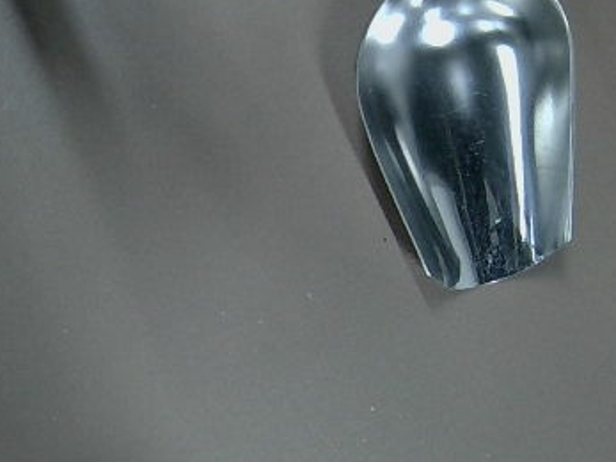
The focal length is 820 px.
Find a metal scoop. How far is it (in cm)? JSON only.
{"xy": [464, 70], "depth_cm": 36.4}
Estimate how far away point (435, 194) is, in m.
0.377
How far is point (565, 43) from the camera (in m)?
0.357
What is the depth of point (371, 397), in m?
0.402
